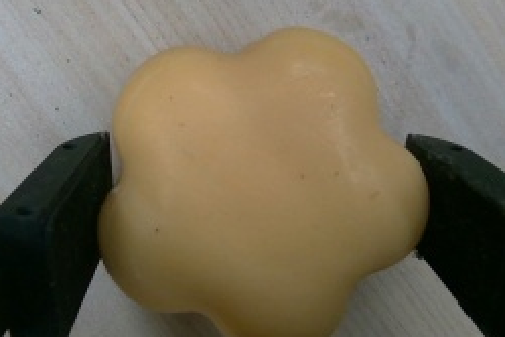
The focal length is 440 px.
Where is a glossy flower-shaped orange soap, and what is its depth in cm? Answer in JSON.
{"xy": [266, 206], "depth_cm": 7.2}
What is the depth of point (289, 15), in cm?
11.2
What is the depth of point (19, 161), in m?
0.11
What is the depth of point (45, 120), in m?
0.11
